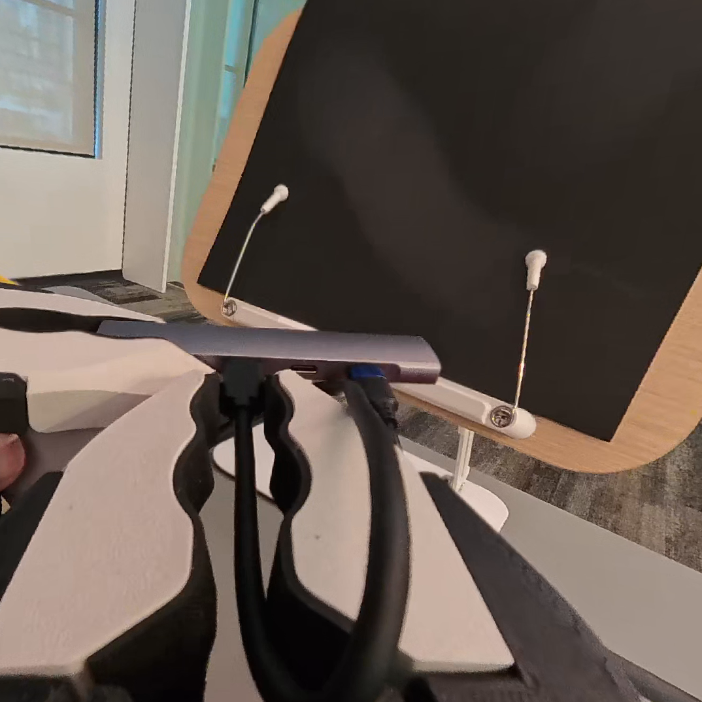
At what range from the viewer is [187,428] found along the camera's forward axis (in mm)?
100

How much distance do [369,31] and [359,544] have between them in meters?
0.397

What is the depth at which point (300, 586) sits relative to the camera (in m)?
0.070

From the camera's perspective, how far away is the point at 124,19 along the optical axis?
3.072 meters

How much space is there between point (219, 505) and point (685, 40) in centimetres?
38.1

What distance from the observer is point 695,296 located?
0.978 feet

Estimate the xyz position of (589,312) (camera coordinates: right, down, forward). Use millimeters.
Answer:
(118, -16, 309)

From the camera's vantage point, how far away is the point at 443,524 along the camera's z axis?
8.6 centimetres

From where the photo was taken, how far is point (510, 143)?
34.4 cm

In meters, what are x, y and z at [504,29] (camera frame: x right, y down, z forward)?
(0.083, -0.187, 0.365)

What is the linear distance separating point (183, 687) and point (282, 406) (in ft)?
0.651

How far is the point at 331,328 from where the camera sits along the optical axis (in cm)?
35.1

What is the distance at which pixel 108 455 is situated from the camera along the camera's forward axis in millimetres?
90

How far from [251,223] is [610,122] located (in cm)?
21.8

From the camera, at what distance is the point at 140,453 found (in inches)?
3.59

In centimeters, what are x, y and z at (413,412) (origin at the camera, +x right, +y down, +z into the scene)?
(24.8, 30.9, 250.6)
